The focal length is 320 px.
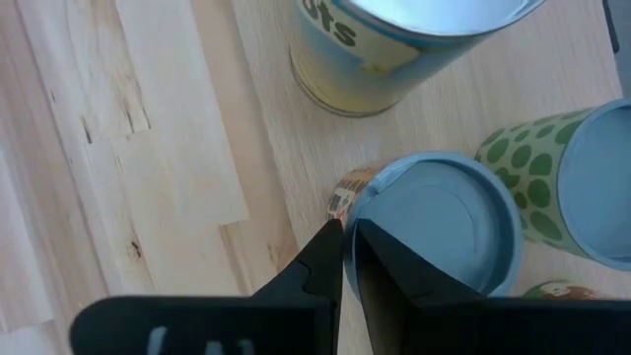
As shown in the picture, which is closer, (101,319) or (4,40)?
(101,319)

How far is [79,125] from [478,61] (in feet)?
0.79

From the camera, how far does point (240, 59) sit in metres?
0.21

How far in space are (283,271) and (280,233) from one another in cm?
14.4

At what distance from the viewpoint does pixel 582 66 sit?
18.0 cm

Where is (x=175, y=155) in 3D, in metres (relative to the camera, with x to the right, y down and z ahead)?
(-0.091, -0.016, 0.204)

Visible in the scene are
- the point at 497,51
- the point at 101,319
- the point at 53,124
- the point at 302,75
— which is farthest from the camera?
the point at 53,124

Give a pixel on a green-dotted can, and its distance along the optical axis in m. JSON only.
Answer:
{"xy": [572, 187], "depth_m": 0.119}

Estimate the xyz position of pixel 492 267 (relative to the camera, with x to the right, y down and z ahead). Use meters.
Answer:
(0.065, 0.033, 0.119)

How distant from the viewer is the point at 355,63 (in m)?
0.09

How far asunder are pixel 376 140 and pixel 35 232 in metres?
0.21

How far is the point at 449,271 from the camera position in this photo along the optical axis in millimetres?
117

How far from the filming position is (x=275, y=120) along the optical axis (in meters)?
0.17

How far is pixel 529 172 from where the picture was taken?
12.6 cm

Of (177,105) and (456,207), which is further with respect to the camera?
(177,105)

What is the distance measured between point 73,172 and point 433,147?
216mm

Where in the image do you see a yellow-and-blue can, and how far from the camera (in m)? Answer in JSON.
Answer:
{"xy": [394, 49], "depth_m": 0.078}

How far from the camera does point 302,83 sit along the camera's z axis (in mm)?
159

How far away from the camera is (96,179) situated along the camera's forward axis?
19.9cm
